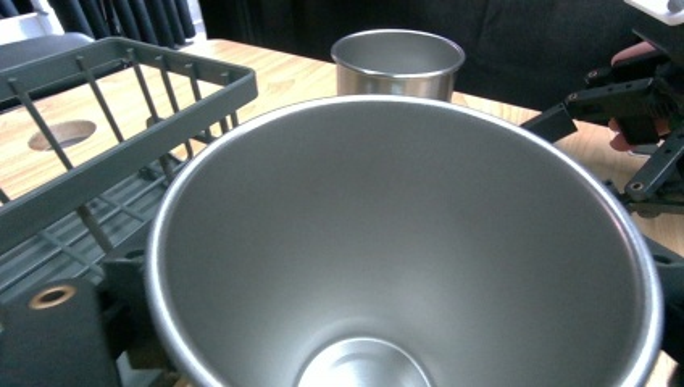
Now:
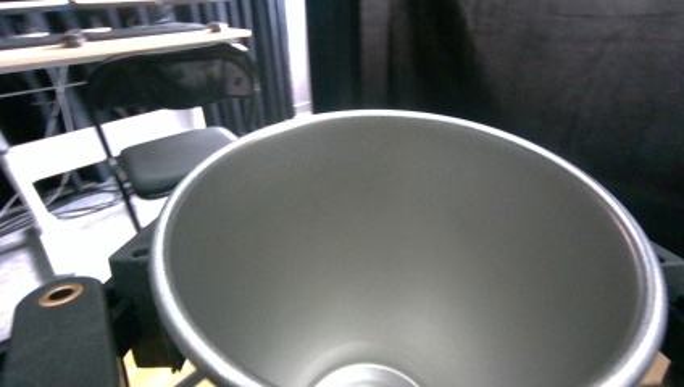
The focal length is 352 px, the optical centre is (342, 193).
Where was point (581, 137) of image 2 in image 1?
[492, 22]
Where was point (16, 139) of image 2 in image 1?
out of view
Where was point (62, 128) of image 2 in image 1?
out of view
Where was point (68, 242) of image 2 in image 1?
out of view
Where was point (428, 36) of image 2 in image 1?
out of view
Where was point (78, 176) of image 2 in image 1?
out of view
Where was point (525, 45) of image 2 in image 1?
out of view
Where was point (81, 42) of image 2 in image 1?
out of view
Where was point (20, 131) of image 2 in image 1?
out of view
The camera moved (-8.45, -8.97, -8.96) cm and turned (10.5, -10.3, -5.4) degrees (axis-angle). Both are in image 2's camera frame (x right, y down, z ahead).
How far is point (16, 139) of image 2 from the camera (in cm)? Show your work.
Match in image 1: out of view, so can't triangulate
Depth by eye ≈ 151.0 cm
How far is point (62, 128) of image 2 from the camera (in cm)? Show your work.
Match in image 1: out of view, so can't triangulate
Depth by eye ≈ 160.1 cm
